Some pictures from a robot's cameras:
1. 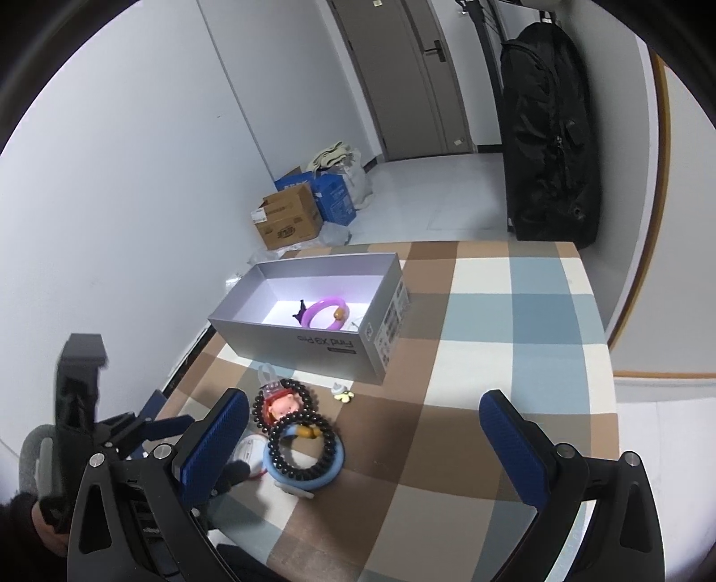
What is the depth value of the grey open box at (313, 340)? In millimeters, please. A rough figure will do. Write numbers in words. two hundred one millimetres
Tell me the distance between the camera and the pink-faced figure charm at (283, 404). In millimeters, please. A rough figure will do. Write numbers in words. one hundred ninety-nine millimetres
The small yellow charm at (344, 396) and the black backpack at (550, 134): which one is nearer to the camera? the small yellow charm
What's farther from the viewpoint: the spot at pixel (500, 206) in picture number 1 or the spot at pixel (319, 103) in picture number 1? the spot at pixel (319, 103) in picture number 1
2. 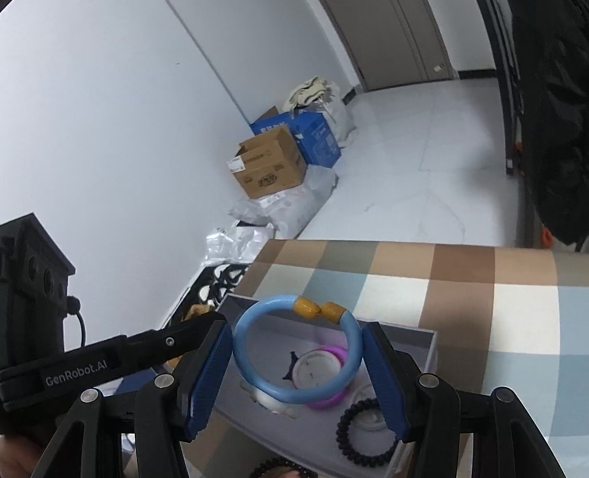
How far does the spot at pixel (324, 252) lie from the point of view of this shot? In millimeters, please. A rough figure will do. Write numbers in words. three hundred fourteen millimetres
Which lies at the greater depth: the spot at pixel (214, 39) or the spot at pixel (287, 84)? the spot at pixel (287, 84)
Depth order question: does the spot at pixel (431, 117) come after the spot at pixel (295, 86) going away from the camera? no
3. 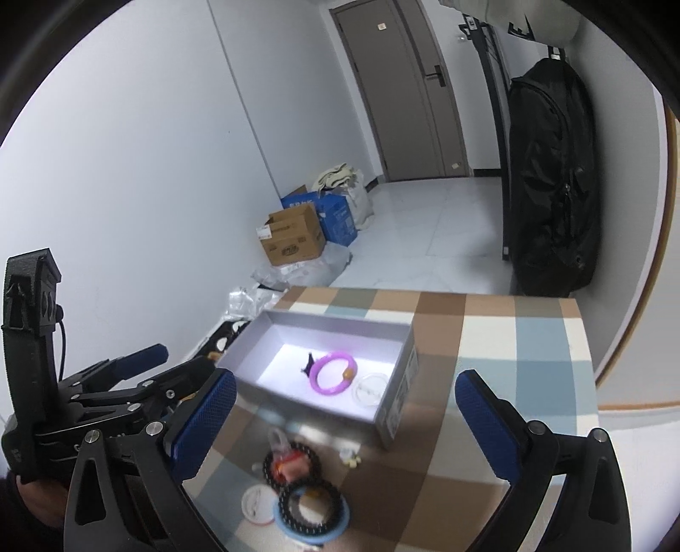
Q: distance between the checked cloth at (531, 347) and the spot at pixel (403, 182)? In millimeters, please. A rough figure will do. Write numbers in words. two thousand four hundred one millimetres
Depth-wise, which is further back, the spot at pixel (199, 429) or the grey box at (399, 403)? the grey box at (399, 403)
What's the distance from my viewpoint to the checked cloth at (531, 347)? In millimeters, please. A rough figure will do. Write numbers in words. two hundred seventeen millimetres
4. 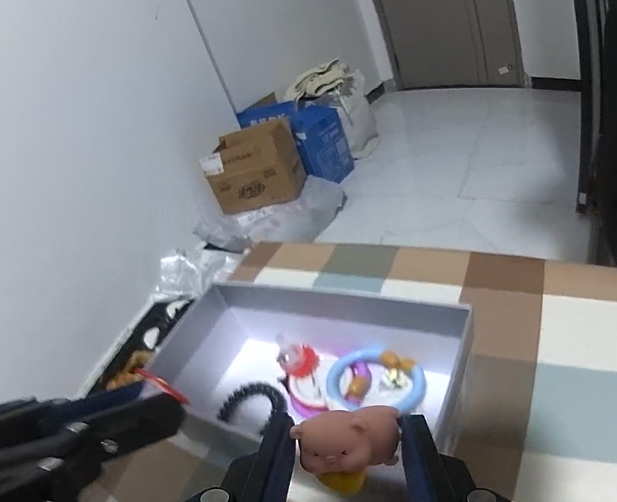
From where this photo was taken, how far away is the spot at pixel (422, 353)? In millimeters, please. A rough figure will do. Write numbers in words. two hundred twelve millimetres
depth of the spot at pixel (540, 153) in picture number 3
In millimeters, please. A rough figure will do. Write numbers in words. two hundred sixty-two millimetres
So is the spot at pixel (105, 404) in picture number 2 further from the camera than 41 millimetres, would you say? yes
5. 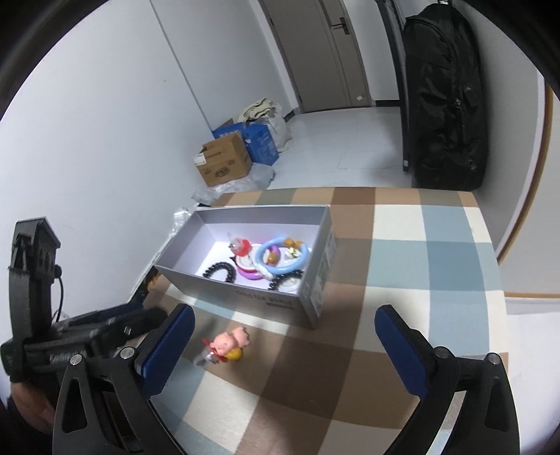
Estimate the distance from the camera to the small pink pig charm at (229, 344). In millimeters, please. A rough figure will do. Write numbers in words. one hundred seventy-three millimetres
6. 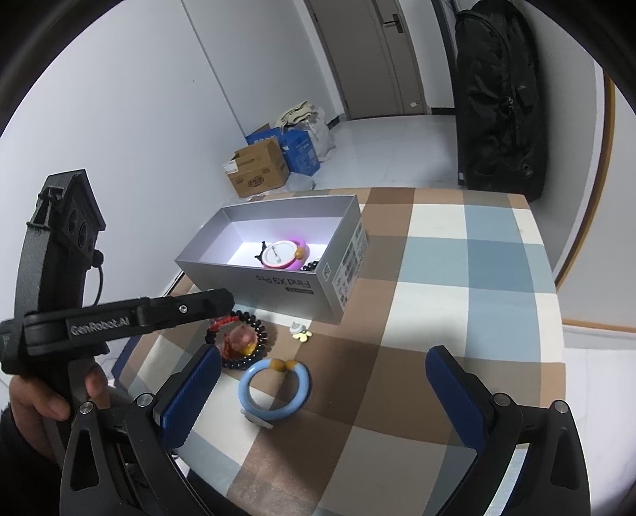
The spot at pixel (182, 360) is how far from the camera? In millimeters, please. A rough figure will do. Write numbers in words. two hundred fourteen millimetres
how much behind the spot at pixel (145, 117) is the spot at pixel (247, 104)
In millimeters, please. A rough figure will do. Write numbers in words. four hundred ninety-eight millimetres
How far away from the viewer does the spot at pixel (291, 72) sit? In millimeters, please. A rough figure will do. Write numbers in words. one thousand four hundred twenty-two millimetres
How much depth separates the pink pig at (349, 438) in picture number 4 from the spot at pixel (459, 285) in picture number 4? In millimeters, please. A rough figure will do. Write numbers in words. one hundred seventy-nine millimetres
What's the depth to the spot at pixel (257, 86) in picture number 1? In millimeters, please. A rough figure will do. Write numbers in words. one thousand thirty-eight millimetres
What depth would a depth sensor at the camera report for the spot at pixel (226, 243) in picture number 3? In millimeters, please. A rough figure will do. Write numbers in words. one thousand eighty-seven millimetres
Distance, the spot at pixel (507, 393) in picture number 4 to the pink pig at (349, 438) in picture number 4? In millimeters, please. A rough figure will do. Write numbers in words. one hundred forty-four millimetres
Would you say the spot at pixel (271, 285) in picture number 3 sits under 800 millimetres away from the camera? no
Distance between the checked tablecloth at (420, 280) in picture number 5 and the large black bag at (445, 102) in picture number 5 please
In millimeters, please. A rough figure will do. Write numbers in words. three hundred twenty-two millimetres
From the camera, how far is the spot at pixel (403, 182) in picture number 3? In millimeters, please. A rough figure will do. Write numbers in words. two thousand three hundred seven millimetres
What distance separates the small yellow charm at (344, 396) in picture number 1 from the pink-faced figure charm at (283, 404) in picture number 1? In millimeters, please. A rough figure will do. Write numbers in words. forty-eight millimetres
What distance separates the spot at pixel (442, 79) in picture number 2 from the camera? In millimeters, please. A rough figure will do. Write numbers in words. one thousand seven hundred fourteen millimetres
